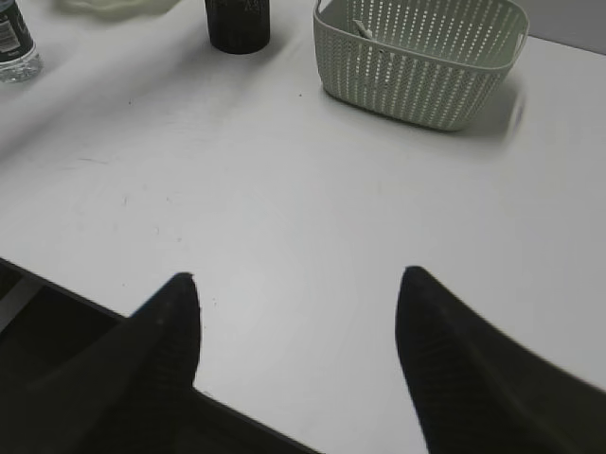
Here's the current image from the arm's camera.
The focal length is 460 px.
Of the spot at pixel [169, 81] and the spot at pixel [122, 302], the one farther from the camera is the spot at pixel [169, 81].
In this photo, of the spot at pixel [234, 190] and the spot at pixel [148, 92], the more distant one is the spot at pixel [148, 92].
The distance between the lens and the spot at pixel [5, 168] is 45 cm.
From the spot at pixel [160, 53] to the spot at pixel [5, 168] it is 22 cm.
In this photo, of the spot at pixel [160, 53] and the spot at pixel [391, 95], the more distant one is the spot at pixel [160, 53].
